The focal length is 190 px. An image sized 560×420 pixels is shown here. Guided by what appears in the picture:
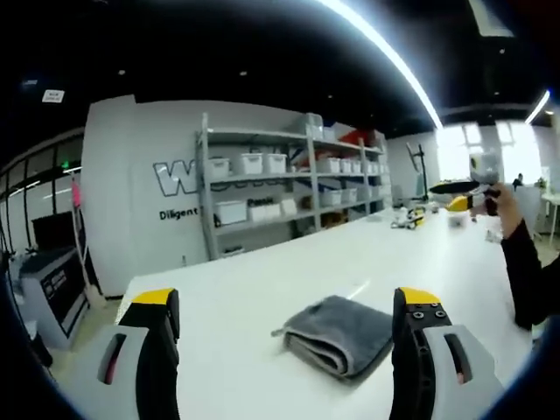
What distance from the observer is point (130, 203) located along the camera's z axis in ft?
5.566

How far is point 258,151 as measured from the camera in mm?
2751

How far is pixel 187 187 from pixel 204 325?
2201 mm

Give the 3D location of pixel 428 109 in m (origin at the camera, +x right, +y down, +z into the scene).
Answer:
(3.019, -2.058, 2.540)

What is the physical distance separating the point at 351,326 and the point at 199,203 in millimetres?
2398

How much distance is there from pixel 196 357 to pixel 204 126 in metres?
1.972

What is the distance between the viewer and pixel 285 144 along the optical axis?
289.5 centimetres

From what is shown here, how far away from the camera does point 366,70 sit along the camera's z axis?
6.837ft

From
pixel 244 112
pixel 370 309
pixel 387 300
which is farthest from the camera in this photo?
pixel 244 112

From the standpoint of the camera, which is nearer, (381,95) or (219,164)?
(219,164)

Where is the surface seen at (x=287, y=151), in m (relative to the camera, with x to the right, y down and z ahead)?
(0.073, -0.963, 3.043)

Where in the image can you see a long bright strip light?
(387,50)

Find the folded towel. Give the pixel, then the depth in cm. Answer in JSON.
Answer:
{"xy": [337, 334], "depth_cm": 24.0}

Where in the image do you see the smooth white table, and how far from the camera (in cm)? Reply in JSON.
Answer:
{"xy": [262, 289], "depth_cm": 54.8}

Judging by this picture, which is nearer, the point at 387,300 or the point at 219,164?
the point at 387,300

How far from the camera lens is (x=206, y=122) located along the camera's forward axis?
1.704 metres

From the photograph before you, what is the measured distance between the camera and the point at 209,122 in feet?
7.641

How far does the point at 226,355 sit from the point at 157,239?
7.330ft

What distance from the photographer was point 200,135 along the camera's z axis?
2.115m

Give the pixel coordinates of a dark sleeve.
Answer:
(529, 271)

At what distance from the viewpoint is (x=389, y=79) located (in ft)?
7.337
